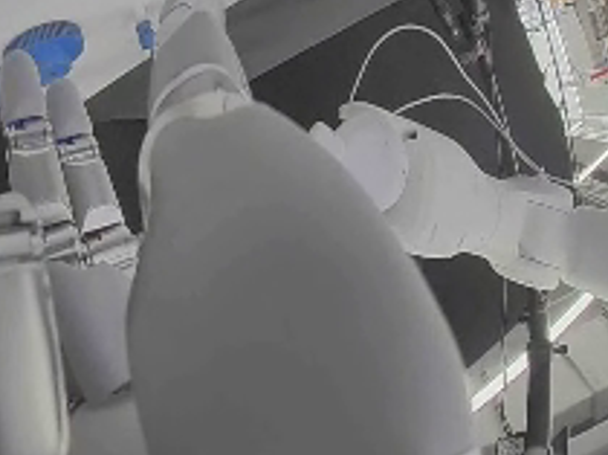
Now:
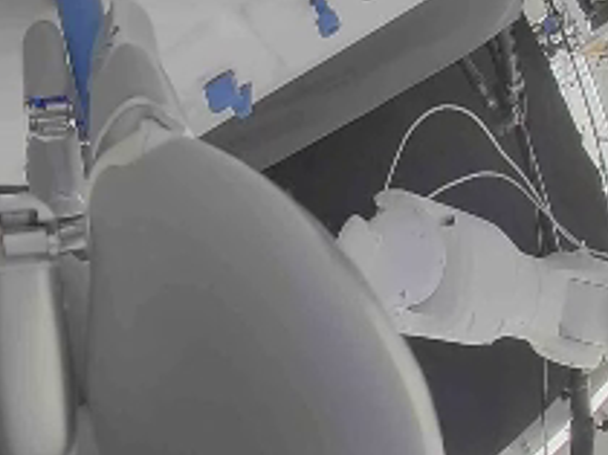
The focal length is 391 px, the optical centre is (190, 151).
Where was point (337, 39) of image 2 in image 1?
out of view
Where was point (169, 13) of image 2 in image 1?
out of view
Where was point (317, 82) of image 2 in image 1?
out of view
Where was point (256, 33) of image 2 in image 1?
out of view
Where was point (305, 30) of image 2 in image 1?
out of view
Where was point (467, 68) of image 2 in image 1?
out of view
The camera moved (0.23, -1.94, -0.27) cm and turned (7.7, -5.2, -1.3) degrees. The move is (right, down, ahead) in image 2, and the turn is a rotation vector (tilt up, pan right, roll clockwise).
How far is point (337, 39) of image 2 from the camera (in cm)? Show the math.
Match in image 1: out of view, so can't triangulate
Depth ≈ 30.3 cm
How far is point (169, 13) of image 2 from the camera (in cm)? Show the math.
Match in image 1: out of view, so can't triangulate
Depth ≈ 18.7 cm
